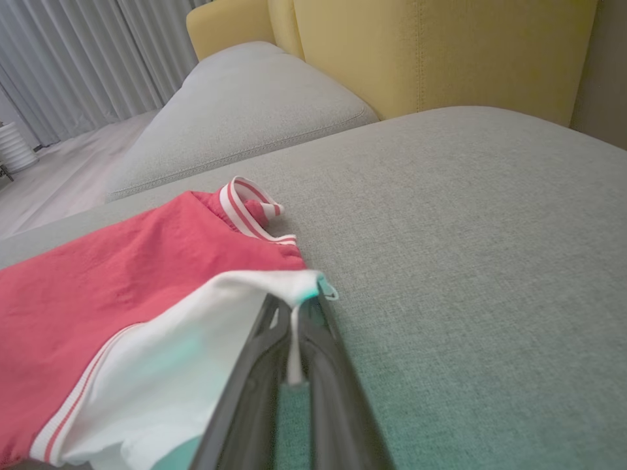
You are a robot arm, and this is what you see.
<question>Guess how far the yellow backrest at pixel [428, 46] is from the lens. No need to be exact. Don't use digits. Don't guess: give "none" if it isn't shown.</question>
<answer>fifty-one centimetres</answer>
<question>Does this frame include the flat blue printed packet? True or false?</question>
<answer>false</answer>
<question>I'd like the distance from the camera to the spot at [231, 228]. No need to be exact. Don't use digits.</question>
<answer>twenty-two centimetres</answer>
<question>Is it the spot at [550, 297] or the spot at [539, 144] that's farther from the camera?</question>
<answer>the spot at [539, 144]</answer>
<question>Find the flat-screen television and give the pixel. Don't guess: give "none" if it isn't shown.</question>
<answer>none</answer>
<question>How far apart, point to point, are the spot at [81, 89] and the striped collar at pixel [248, 209]? No need to be exact. Don't use digits. Don't guess: give "none" if it isn't shown.</question>
<answer>three hundred eighty-eight centimetres</answer>
